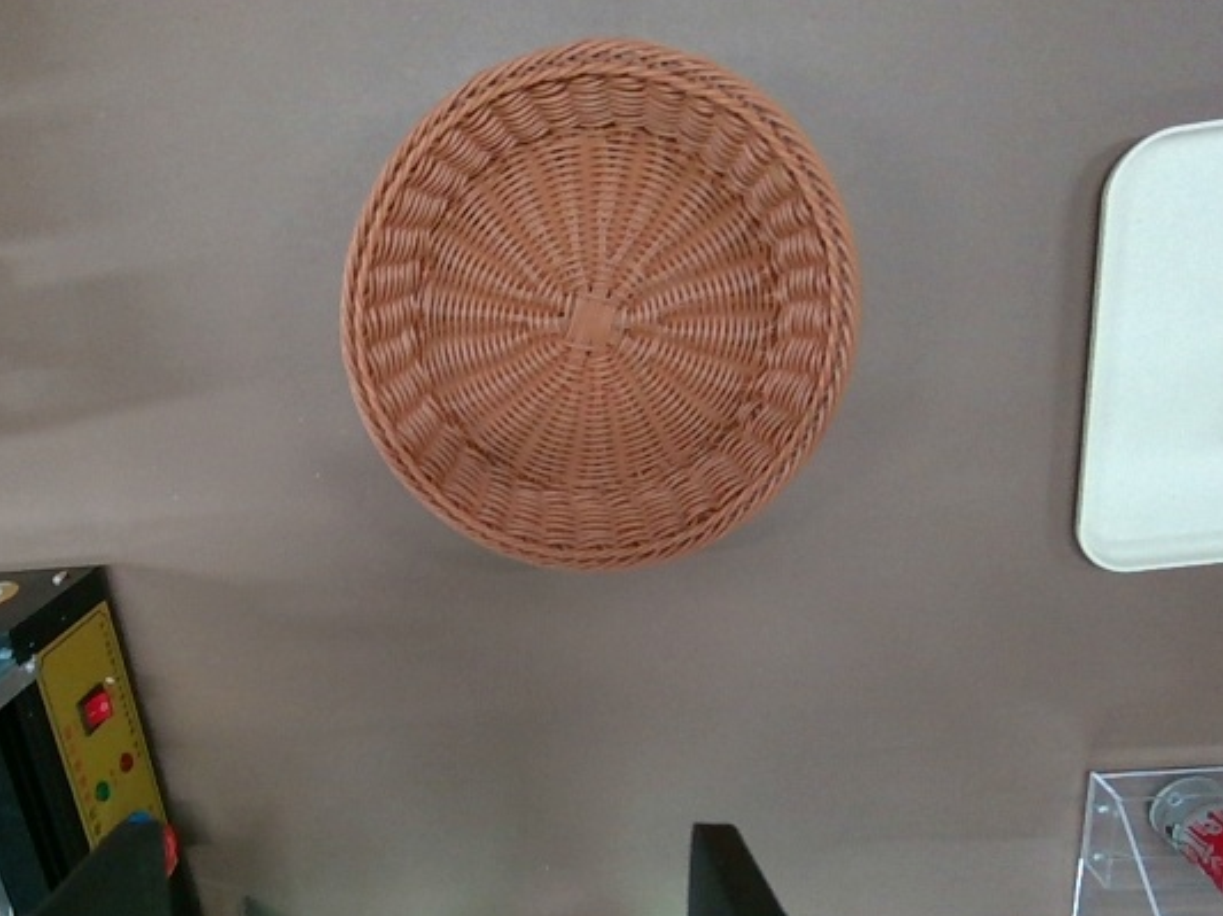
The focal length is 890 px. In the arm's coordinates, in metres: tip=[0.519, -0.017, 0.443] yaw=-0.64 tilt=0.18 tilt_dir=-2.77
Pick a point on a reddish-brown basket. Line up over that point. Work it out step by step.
Reddish-brown basket: at (600, 285)
Where the gripper would land: (542, 423)
Gap right in the picture ≈ 0.035 m
Gap up in the picture ≈ 0.083 m
Picture right, in the arm's axes = (cos(yaw), sin(yaw)) = (cos(-0.64), sin(-0.64)) = (0.802, -0.597)
Picture up, in the arm's axes = (-sin(yaw), cos(yaw)) = (0.597, 0.802)
Move = gap right × picture right + gap up × picture up = 0.035 × (0.802, -0.597) + 0.083 × (0.597, 0.802) = (0.078, 0.046) m
New position = tip + move = (0.519, -0.017) + (0.078, 0.046) = (0.597, 0.029) m
Length of the move = √(0.078² + 0.046²) = 0.091 m
Already lined up (within 0.02 m)? 0.091 ≥ 0.02, so no
